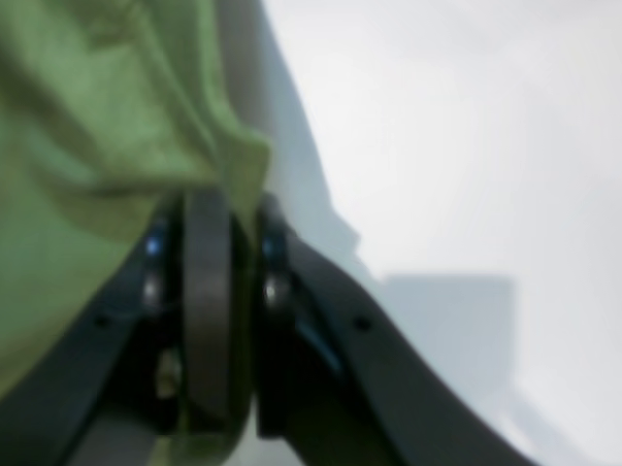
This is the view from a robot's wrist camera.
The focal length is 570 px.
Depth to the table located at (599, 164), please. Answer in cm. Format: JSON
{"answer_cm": 20.2}

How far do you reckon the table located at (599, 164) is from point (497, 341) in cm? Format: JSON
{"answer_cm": 6.7}

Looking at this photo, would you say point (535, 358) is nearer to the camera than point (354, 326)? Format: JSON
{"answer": false}

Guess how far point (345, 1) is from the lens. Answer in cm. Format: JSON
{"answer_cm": 20.5}

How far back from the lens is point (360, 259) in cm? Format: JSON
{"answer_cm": 21.0}

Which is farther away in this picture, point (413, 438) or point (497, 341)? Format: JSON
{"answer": "point (497, 341)"}

